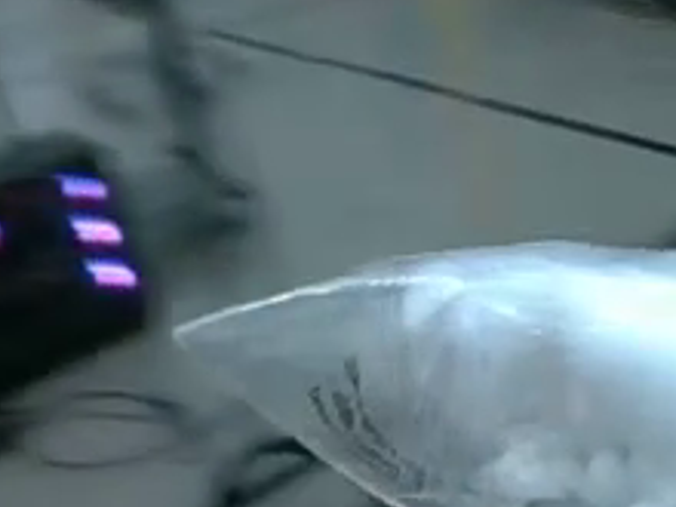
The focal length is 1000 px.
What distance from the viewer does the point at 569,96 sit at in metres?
3.457

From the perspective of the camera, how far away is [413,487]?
0.096 m

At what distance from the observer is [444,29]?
447.1 cm

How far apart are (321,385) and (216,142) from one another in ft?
11.412

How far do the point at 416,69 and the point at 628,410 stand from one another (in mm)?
3989

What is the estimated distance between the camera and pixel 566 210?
2651 millimetres

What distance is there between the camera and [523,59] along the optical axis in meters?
3.898

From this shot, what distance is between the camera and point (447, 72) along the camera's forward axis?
3.898 meters

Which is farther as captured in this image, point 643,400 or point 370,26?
point 370,26

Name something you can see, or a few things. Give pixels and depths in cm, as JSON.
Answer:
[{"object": "white packet", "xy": [573, 400], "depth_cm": 9.1}]

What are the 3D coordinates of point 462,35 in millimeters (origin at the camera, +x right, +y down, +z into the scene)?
(545, -927, 4330)

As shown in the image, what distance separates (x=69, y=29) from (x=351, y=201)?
61.87 inches

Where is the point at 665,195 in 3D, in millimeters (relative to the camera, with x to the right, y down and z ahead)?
(893, -165, 2639)

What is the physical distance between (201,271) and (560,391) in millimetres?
2620

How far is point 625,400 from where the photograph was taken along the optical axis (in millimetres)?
89

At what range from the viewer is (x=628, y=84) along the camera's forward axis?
136.94 inches
